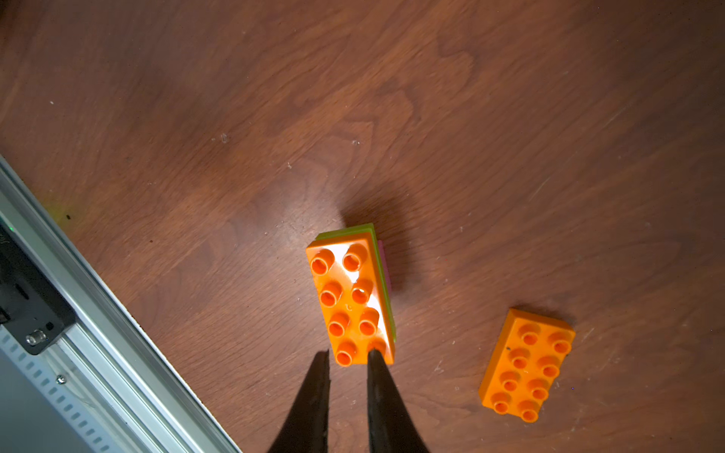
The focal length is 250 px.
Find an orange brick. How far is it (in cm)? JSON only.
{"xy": [532, 350], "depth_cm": 14.9}
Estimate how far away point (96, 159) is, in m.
0.18
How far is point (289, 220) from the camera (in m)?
0.16
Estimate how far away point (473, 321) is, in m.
0.16
